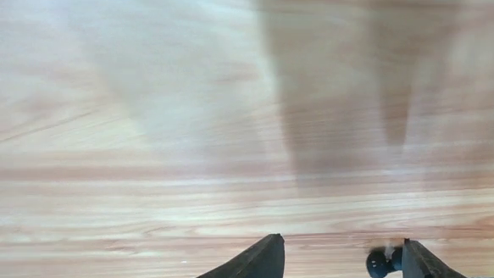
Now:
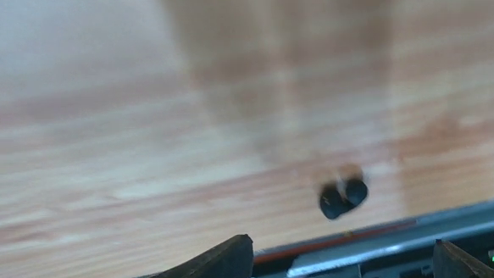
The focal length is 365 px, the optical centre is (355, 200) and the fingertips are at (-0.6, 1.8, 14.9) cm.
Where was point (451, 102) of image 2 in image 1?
out of view
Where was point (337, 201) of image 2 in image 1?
[382, 261]
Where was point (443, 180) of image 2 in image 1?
[481, 258]
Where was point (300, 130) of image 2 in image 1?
[362, 209]
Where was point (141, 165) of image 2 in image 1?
[222, 216]
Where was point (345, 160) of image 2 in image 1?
[397, 234]
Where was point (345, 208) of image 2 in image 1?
[387, 268]
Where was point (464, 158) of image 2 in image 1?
out of view
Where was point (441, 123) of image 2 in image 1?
[490, 219]
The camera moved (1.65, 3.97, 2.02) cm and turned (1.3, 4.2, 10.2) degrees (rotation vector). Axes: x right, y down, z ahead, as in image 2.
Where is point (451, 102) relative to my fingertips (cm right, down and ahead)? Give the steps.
Match in image 1: out of view, so can't triangulate
Depth ≈ 16.3 cm
Right of the camera = (x - centre x) · depth / focal length = (451 - 355) · 16.3 / 365 = 4.3 cm
Down from the camera = (y - centre y) · depth / focal length = (102 - 200) · 16.3 / 365 = -4.4 cm
Offset = (right, down, depth) - fingertips = (4.3, -4.4, 16.3) - (-0.6, 1.8, 14.9) = (4.9, -6.2, 1.4) cm
Between the fingers? no
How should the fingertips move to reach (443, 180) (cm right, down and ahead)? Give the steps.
Match in image 1: (481, 258)
Lens distortion: small
With the camera's turn undone = (481, 258) rotated by (-1.3, -4.2, -10.2) degrees = (461, 245)
Parallax in y = 245 - 180 = 65 px
Pixels from centre = 245 - 200 = 45 px
Depth = (focal length · move down - pixels from centre · move ahead) / parallax = (365 · 3.97 - 45 · 2.02) / 65 = (1449.05 - 90.9) / 65 = 1358.15 / 65 = 20.9 cm
Right of the camera = (x - centre x) · depth / focal length = (443 - 355) · 20.9 / 365 = 5.0 cm
Down from the camera = (y - centre y) · depth / focal length = (180 - 200) · 20.9 / 365 = -1.1 cm
Offset = (right, down, depth) - fingertips = (5.0, -1.1, 20.9) - (-0.6, 1.8, 14.9) = (5.6, -2.9, 6.0) cm
Between the fingers? no
